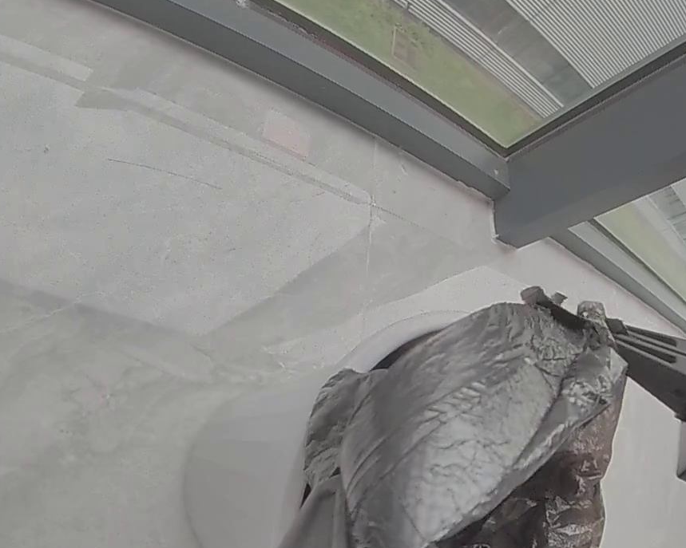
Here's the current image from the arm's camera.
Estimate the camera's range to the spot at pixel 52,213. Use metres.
Roughly 0.320 metres.
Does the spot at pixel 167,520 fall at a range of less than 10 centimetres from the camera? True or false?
False.
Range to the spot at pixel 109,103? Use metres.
Roughly 0.379 metres.
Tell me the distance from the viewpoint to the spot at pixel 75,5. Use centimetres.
Roughly 37.9 centimetres.
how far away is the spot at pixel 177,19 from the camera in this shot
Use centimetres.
Roughly 42.7 centimetres.
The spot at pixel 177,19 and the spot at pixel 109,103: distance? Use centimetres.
Roughly 14.3 centimetres.
